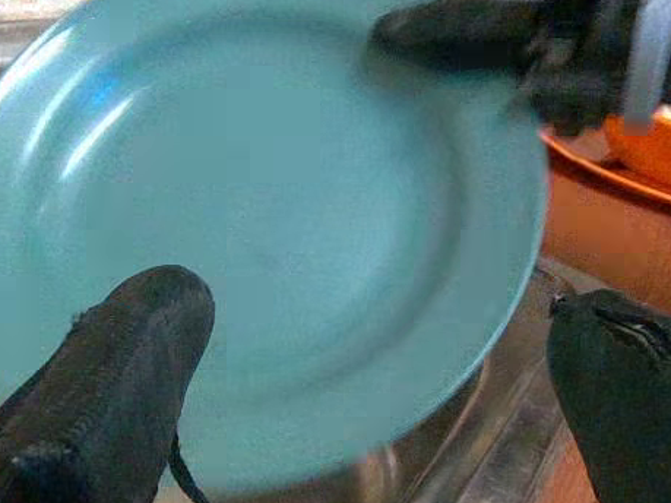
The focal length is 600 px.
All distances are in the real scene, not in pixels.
**Any idea how far the spot at (293, 380) is from the spot at (269, 161)?**
9.4 centimeters.

**Which is farther from the spot the photo was taken from, the spot at (329, 410) or the spot at (616, 361)?**
The spot at (329, 410).

**What's the distance to the spot at (275, 462) from the camera position?**
17.4 centimeters.

**What depth does the camera see the spot at (269, 161) at?**
24.1 centimeters.

**I need to know which of the spot at (562, 351) and the spot at (288, 351) is farther from the camera.**
The spot at (288, 351).

**how far away is the spot at (293, 380) from the camera in this shot**
19.1 centimeters.

